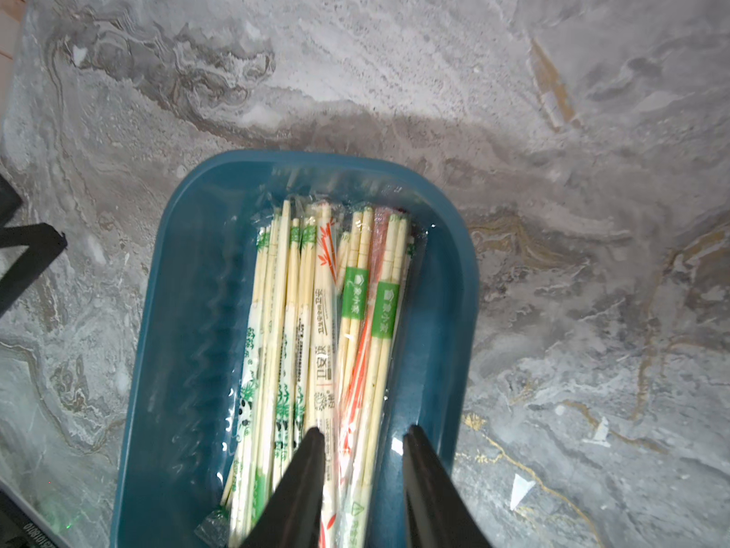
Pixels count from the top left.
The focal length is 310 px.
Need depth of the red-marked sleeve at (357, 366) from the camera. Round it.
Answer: 17 cm
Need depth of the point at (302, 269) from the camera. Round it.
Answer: 18 cm
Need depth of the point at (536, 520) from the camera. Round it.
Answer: 16 cm
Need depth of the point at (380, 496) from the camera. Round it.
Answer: 19 cm
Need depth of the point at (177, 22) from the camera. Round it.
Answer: 26 cm
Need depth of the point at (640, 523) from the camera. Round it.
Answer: 15 cm
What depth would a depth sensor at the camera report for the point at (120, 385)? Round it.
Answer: 26 cm
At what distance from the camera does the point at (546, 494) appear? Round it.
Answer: 16 cm
